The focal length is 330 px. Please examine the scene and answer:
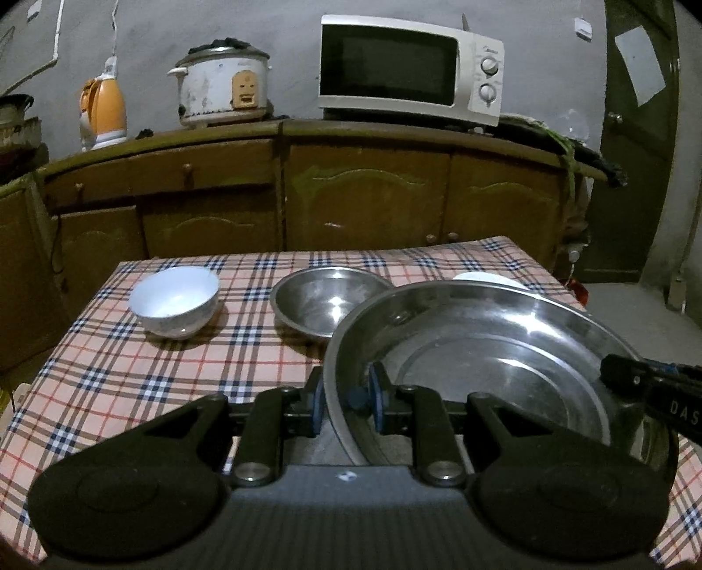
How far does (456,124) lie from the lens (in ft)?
2.425

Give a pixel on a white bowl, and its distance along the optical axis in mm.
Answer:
[176,301], 430 mm

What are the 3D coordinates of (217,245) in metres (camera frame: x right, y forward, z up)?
(-0.335, 0.772, 0.136)

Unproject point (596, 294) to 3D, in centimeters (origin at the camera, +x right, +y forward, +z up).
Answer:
(139.0, 146.6, 2.6)

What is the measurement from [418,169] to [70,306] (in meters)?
1.176

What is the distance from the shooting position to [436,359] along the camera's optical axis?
212mm

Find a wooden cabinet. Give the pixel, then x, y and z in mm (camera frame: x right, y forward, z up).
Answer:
[364, 197], at (34, 730, 234)

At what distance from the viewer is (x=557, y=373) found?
0.652 ft

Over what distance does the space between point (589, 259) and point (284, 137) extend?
1.704 m

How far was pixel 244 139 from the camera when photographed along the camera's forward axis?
63.4 cm

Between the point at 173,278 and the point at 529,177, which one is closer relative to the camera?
the point at 173,278

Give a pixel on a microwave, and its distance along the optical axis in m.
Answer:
(408, 68), 0.633 m

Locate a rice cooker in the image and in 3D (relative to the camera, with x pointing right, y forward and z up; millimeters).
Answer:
(224, 86), at (-331, 683, 564)

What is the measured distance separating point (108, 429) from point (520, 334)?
41.9 centimetres

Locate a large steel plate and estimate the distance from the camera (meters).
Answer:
(492, 351), 0.220 meters

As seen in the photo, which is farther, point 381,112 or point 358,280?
point 381,112

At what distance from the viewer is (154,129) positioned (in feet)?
3.257

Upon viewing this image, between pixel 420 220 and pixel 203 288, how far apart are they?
0.533 meters

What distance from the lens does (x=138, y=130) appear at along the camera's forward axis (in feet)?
3.224

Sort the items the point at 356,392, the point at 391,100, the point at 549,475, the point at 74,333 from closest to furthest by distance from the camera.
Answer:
the point at 549,475
the point at 356,392
the point at 74,333
the point at 391,100

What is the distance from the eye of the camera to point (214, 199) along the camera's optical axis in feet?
2.328

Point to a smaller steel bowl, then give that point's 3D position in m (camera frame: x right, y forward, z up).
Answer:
[325,303], at (-0.036, 0.478, -0.005)

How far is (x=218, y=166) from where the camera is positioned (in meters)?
0.646
